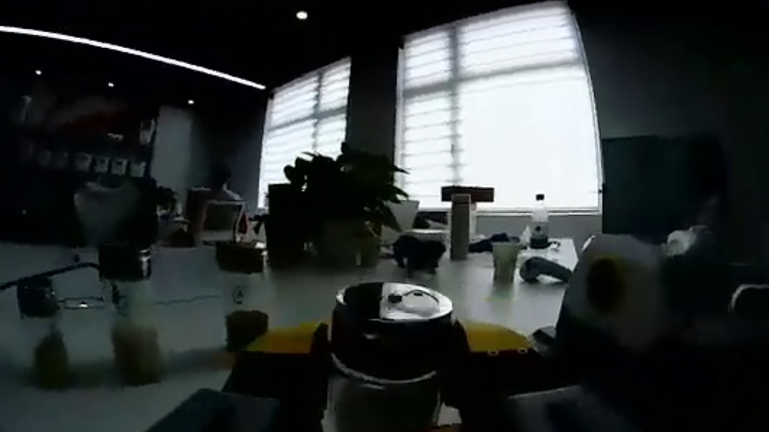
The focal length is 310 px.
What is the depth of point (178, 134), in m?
4.031
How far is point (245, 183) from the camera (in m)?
4.229
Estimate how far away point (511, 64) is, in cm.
220.1
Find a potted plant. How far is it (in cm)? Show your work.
Position in the image: (348, 190)
Edges: (305, 220), (400, 188)
Size in pixels = √((400 − 305)² + (220 − 188)²) = 100 px
Actual size ≈ 30.3 cm
Distance from the camera = focal length × actual size / size in pixels = 310 × 30.3 / 100 = 93.9 cm
